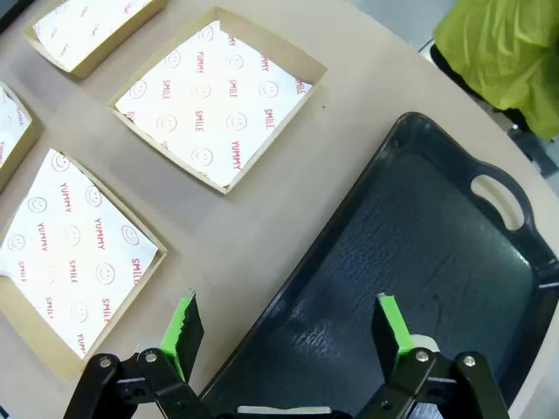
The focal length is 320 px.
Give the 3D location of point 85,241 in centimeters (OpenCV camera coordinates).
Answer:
(-16.5, 2.1, 23.3)

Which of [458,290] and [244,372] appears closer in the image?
[244,372]

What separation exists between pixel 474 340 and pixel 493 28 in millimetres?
588

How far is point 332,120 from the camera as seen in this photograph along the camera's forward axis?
0.917 feet

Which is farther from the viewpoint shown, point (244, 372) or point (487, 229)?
point (487, 229)

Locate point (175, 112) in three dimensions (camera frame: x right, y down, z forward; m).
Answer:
(-0.093, -0.092, 0.260)

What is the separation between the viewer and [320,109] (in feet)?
0.918

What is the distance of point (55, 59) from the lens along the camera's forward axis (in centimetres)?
24.8

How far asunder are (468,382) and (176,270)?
0.713 ft

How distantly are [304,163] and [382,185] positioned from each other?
72 mm

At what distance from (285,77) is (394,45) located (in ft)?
0.468

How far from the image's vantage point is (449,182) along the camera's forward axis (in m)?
0.282

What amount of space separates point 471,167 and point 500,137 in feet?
0.334

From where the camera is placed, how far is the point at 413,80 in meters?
0.303

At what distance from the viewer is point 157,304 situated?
23.4 cm

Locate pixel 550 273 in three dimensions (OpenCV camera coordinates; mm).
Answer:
(321, 68, 273)

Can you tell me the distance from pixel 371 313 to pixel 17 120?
39.4cm

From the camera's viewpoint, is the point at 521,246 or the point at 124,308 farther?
the point at 521,246

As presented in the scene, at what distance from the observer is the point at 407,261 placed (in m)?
0.260

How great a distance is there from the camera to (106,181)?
24.4cm

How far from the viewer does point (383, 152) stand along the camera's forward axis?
25.4 cm
